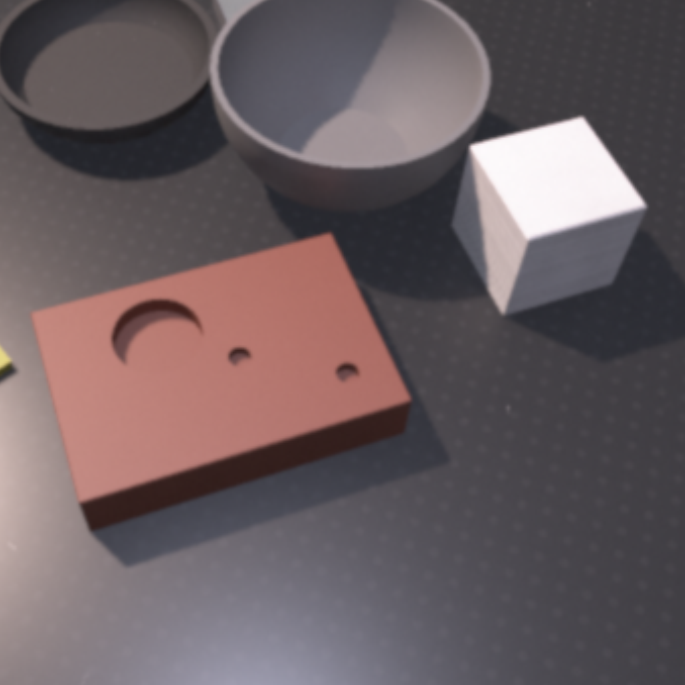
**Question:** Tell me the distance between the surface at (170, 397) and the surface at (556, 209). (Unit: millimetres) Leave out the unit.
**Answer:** 187

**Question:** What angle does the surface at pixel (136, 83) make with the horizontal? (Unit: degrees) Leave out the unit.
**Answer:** 0

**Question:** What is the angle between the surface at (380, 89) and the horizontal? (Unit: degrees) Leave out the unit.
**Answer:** 45

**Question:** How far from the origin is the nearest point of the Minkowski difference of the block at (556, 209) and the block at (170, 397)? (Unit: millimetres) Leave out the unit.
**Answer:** 70

